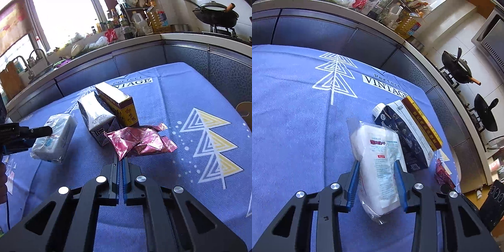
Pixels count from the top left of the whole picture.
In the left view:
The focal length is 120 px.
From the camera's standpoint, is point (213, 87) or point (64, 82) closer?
point (213, 87)

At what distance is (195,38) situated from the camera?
1.289 feet

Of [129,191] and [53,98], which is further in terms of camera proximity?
[53,98]

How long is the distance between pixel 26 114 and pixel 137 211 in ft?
3.036

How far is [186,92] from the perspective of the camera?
0.238 metres

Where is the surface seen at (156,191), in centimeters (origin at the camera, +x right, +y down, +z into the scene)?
(1.9, 4.0, 6.4)

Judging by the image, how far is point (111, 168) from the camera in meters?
0.094

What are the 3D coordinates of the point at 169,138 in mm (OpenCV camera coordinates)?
(67, 19, 172)

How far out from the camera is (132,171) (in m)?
0.090

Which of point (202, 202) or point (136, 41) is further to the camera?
point (136, 41)

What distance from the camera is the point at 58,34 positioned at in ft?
2.831

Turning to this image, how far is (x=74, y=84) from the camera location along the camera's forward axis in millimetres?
674

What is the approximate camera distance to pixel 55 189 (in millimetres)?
158

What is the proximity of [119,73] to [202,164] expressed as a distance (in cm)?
73.6

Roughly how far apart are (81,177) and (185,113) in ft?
0.687

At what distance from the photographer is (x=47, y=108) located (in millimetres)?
460
